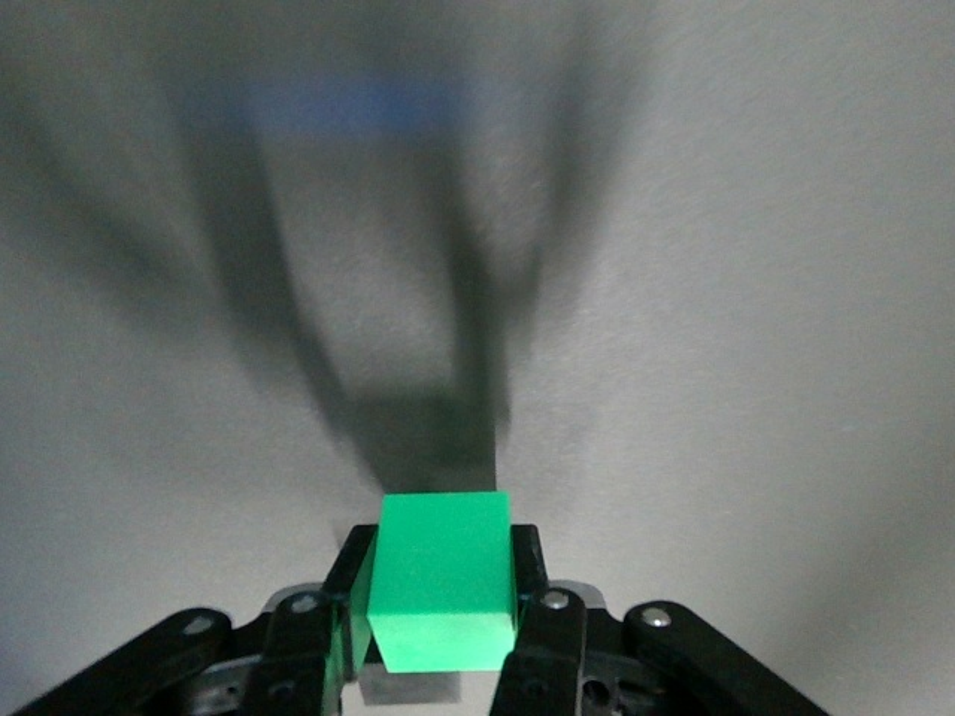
### Can you estimate how wide the green cube actually is, in centimeters?
3.4

### How far does the green cube lie from the point of view of this shot, in centimeters?
13.6

